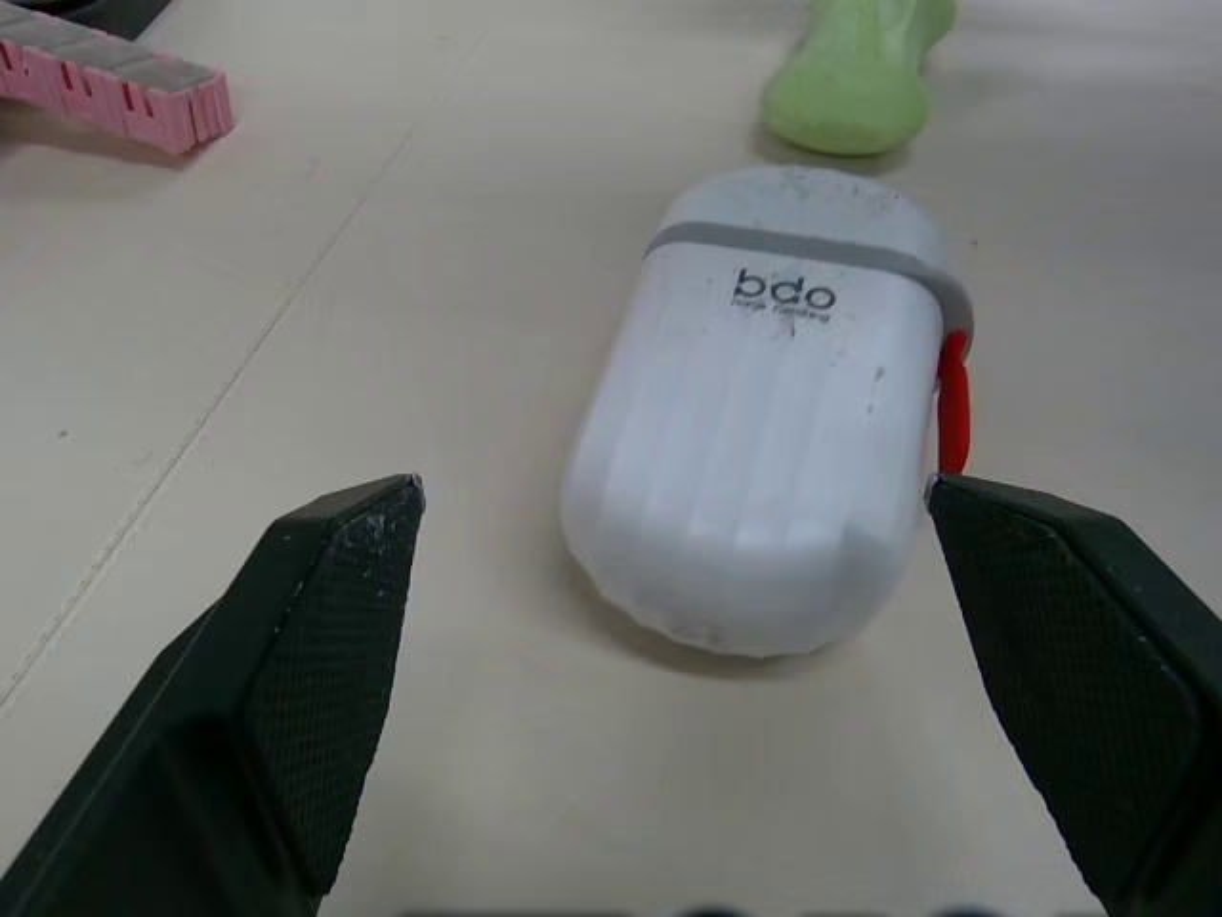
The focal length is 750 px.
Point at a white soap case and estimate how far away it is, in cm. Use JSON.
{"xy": [739, 501], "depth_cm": 12.3}
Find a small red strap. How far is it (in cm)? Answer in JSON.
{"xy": [951, 371], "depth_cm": 15.7}
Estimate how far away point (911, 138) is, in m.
0.229
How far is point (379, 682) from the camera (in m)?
0.085
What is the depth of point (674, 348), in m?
0.143
